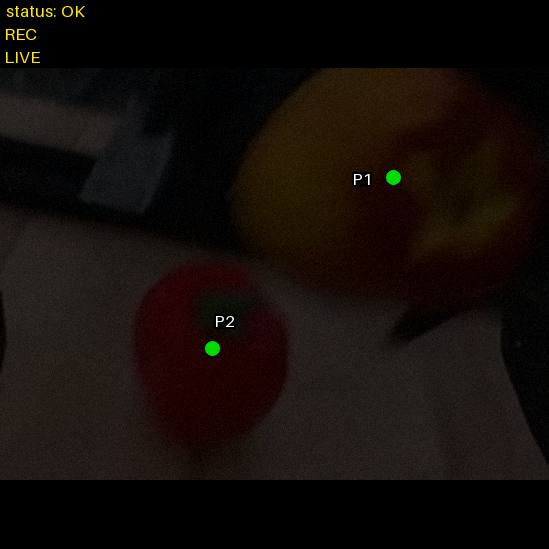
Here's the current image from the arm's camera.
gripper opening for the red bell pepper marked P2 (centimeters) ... 7.5
